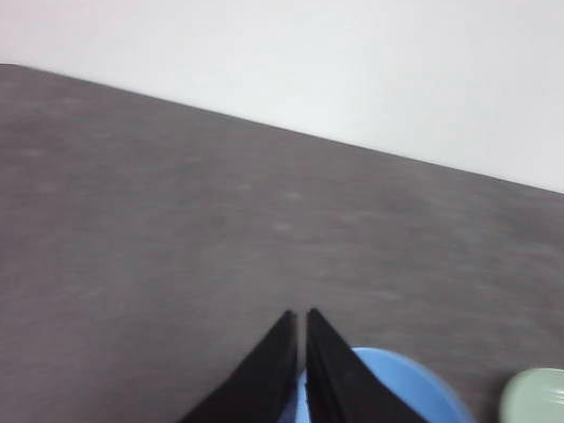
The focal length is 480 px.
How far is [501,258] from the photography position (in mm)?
653

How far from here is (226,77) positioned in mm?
729

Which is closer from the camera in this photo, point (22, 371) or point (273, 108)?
point (22, 371)

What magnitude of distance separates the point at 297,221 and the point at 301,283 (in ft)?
0.364

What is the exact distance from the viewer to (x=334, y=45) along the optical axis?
2.335 feet

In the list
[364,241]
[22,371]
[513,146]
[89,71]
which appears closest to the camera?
[22,371]

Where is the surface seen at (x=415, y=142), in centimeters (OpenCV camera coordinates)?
(22.9, -11.9, 82.4)

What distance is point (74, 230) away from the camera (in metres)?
0.471

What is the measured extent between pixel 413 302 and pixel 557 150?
524 mm

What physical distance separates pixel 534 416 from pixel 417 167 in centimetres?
46.7

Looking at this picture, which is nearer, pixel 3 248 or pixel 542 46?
pixel 3 248

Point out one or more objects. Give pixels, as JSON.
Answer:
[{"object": "blue bowl", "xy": [412, 401]}]

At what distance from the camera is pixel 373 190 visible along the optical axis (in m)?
0.710

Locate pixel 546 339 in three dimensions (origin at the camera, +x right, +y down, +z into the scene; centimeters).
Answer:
(29.8, 14.4, 53.7)

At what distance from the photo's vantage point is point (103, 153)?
58.9 centimetres

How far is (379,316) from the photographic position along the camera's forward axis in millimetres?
491

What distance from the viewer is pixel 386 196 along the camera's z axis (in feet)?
2.313

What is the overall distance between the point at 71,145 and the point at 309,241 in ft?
0.994
